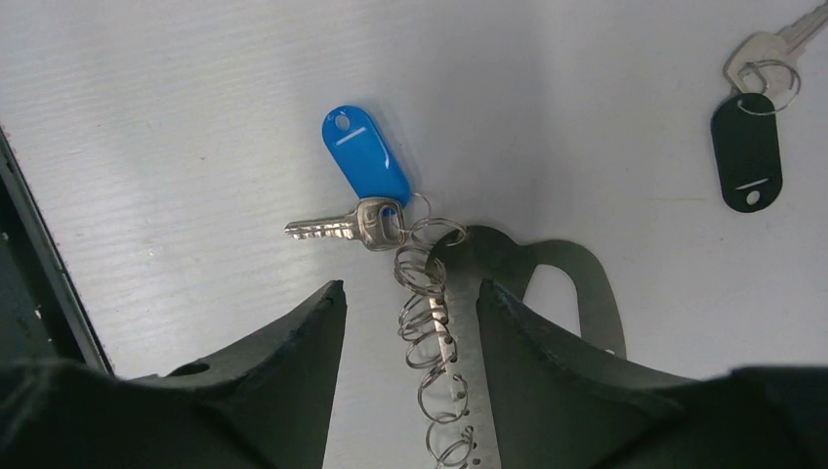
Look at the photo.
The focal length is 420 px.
Suppose the image is mirrored so that its top and bottom trade places. Is the black-tagged key at pixel (746, 137) then on the left or right side?
Answer: right
If the silver key at pixel (366, 225) and the black-tagged key at pixel (746, 137) were both pushed rightward across the camera's view, which of the silver key at pixel (366, 225) or the black-tagged key at pixel (746, 137) would be in the lead?
Answer: the black-tagged key
